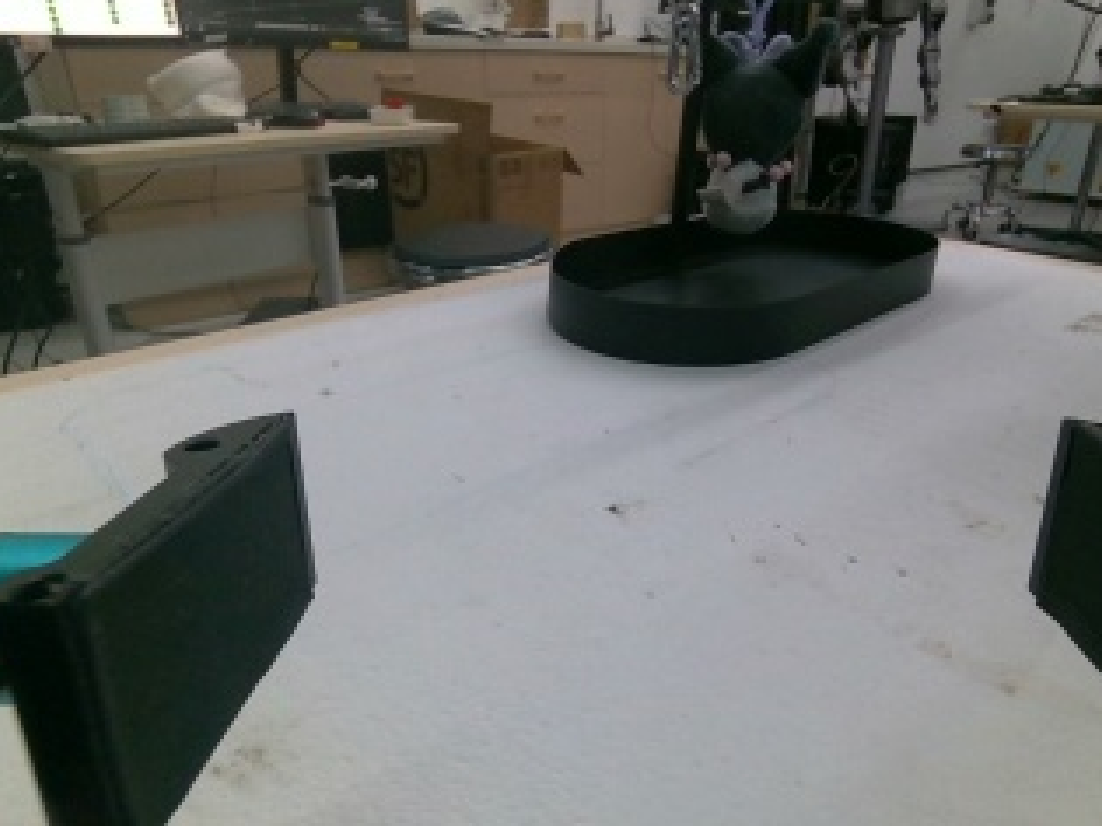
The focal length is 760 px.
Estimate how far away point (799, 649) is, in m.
0.193
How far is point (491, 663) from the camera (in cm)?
18.8
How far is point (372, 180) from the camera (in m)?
2.417
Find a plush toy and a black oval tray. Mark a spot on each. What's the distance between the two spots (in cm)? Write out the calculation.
Plush toy: pixel (760, 82), depth: about 46.0 cm
Black oval tray: pixel (820, 264), depth: about 55.5 cm
Offset across the image: about 11.3 cm
Depth offset = 55.5 - 46.0 = 9.5 cm
Total distance = sqrt(offset across the image^2 + depth offset^2) = sqrt(11.3^2 + 9.5^2) = 14.8 cm
